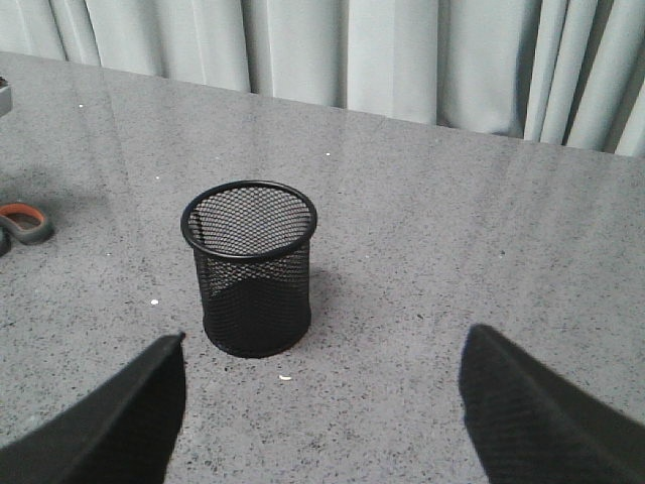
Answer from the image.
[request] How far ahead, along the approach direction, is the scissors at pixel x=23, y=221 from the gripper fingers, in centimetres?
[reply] 34.0
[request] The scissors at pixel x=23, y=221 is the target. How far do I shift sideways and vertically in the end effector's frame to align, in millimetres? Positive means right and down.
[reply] -276, 82
